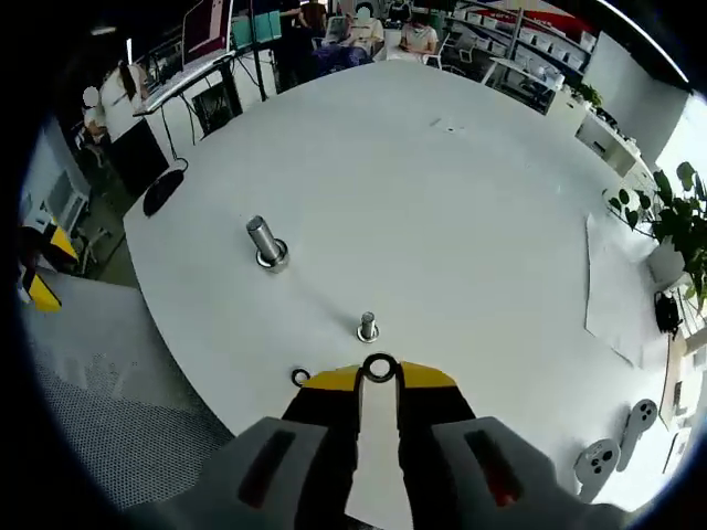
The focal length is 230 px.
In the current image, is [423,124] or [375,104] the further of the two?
[375,104]

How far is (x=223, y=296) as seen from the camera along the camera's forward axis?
0.226 meters

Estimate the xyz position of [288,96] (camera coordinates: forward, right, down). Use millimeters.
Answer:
(496, -227, -461)

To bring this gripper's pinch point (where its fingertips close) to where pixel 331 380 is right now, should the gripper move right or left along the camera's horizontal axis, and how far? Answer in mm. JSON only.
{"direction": "left", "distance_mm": 28}

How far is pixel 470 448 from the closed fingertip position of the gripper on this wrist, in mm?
88

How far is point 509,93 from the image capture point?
2.852 meters

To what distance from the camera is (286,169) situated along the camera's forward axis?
1.072 ft

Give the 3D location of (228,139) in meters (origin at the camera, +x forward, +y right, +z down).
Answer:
(0.389, -0.314, -0.271)

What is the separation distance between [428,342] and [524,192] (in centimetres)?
31.4

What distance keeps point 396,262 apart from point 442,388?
0.602 ft

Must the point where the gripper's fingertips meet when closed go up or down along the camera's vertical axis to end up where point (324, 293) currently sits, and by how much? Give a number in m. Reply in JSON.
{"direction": "up", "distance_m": 0.024}

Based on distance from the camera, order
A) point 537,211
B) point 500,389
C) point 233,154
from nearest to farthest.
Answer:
point 500,389
point 537,211
point 233,154

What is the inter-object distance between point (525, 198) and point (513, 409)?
32.3cm

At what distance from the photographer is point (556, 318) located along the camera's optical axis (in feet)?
0.730

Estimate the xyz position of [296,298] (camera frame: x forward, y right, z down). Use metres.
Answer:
(0.229, -0.076, 0.037)

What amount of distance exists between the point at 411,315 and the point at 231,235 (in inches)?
9.56

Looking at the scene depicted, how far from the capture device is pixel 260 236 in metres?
0.196

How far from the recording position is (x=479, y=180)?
1.089 feet

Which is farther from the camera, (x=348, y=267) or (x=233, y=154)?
(x=233, y=154)

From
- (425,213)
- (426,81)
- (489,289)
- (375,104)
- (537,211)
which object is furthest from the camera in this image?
(426,81)

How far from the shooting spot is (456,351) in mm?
208

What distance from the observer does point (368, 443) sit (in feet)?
0.536

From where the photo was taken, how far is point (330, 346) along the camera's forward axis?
0.208 metres

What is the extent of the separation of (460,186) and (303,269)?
25.3 cm

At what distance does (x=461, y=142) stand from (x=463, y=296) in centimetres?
31.7

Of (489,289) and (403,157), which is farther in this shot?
(403,157)

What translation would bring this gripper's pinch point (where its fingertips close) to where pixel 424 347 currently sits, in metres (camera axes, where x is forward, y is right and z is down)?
(0.082, 0.041, 0.026)
